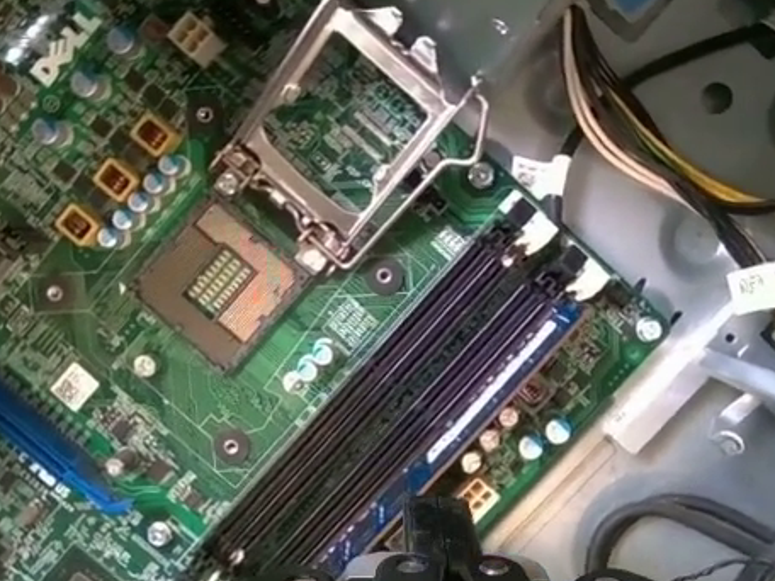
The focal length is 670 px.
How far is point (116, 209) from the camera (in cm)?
21.1
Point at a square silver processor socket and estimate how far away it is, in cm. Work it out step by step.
Location: (228, 262)
Edge pixels: (171, 244), (267, 326)
Apparent span = √((267 − 171)² + (326 − 244)²) = 126 px
Real span ≈ 3.9 cm
Depth = focal length × real span ÷ apparent span = 670 × 3.9 ÷ 126 = 20.7 cm
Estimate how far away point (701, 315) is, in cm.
22.3
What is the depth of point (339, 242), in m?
0.207
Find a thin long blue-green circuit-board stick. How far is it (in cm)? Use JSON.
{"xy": [500, 389], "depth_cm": 18.6}
